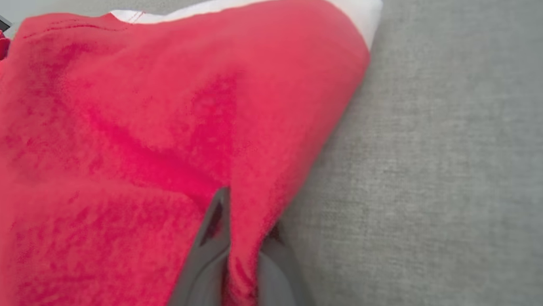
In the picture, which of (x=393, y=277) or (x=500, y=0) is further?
(x=500, y=0)

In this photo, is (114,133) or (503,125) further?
(114,133)

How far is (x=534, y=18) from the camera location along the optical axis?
10.1 centimetres

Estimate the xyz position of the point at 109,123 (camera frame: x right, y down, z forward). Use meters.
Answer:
(-0.066, -0.012, 0.126)

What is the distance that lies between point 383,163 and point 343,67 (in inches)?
1.32

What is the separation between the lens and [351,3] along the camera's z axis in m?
0.128

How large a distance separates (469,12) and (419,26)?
0.015m

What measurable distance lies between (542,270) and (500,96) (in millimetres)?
46

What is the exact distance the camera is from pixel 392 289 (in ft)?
0.275

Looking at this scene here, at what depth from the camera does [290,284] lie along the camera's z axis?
2.64 inches

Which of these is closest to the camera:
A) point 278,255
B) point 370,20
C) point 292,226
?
point 278,255

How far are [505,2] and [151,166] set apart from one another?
0.127m

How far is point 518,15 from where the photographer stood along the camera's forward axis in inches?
4.05

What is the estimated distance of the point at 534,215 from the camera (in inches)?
3.13

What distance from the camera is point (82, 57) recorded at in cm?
14.4

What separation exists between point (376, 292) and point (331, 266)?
0.50 inches

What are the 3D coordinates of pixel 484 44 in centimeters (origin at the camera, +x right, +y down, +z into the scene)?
(6.3, -3.2, 10.3)

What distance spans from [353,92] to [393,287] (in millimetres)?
61

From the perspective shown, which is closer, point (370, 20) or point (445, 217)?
point (445, 217)

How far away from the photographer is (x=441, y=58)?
0.107 meters

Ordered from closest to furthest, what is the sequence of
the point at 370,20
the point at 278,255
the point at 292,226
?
1. the point at 278,255
2. the point at 292,226
3. the point at 370,20

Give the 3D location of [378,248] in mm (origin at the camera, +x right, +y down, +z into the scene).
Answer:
(29, 26, 89)

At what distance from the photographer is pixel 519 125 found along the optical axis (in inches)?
3.51
